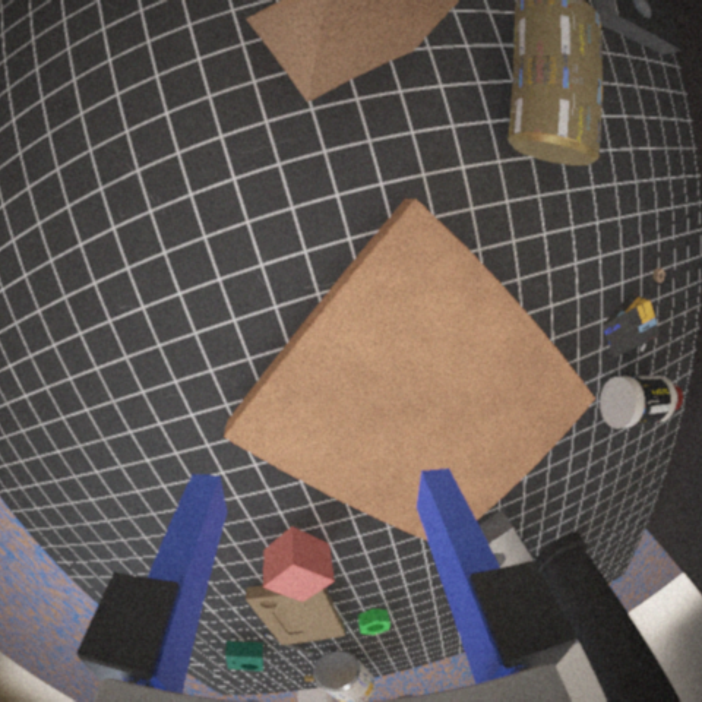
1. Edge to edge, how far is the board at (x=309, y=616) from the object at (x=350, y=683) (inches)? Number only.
3.2
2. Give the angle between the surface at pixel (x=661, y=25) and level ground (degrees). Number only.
0
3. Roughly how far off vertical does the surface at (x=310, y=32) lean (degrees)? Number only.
0
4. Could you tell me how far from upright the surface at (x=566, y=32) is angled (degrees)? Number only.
64
